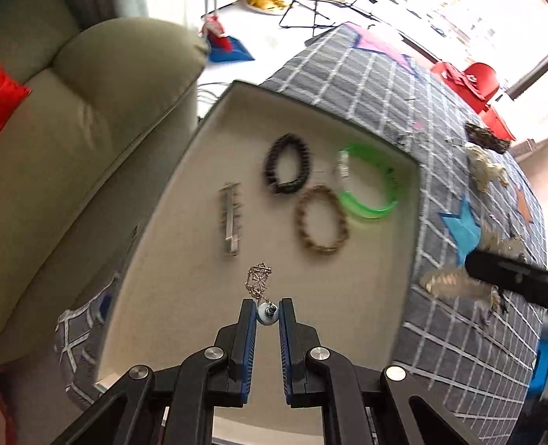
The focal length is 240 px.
- Would you say the surface at <188, 176> or the surface at <349, 92> is farther from the camera?
- the surface at <349, 92>
- i need the depth for the surface at <98, 78>
- 11.9 in
- Need depth of the surface at <225, 348> from the camera.
- 3.0 in
- Tell me the distance from the viewpoint to the surface at <107, 404>.
- 1.6 in
- For the log: distance between the surface at <107, 404> and the surface at <98, 78>?
- 19.4 in
- For the log: distance between the surface at <225, 348> and the surface at <450, 178>?
- 14.2 in
- Please tell me the depth of the surface at <294, 95> as seen from the camera.
- 10.5 in
